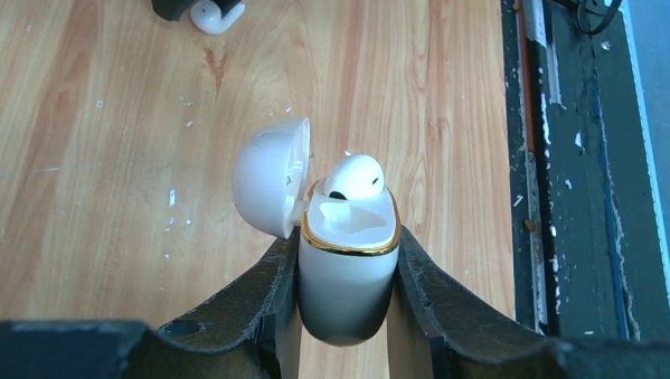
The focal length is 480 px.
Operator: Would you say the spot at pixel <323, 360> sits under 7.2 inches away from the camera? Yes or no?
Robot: No.
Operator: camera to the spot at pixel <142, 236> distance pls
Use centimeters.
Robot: About 21.8 centimeters.
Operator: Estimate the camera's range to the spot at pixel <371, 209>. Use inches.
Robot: About 4.6 inches.
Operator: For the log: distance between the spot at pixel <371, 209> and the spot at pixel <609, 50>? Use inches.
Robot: About 15.8 inches.
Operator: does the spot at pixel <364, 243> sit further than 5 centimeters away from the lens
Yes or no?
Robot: Yes.
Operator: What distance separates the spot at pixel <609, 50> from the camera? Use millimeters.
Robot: About 416 millimeters.
